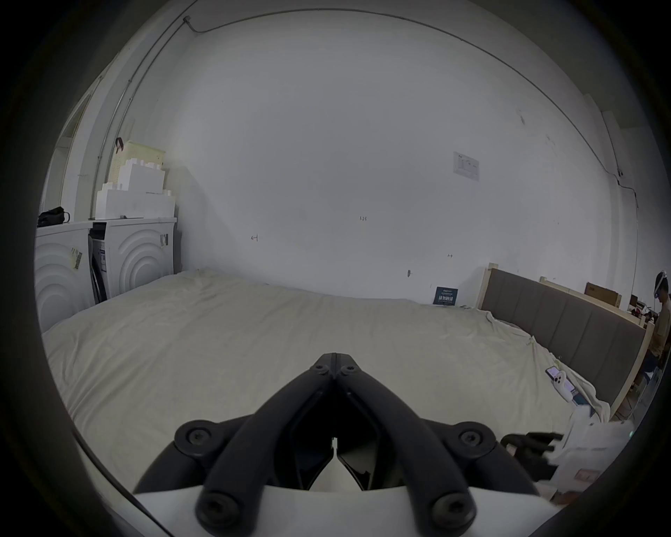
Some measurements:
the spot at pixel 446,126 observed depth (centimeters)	99.0
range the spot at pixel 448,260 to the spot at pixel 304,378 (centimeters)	132.9
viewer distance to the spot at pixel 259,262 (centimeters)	119.0
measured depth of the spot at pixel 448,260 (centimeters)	116.9
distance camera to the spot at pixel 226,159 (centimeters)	106.6
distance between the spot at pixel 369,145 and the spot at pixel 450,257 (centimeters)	87.9
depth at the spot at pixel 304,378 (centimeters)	8.3
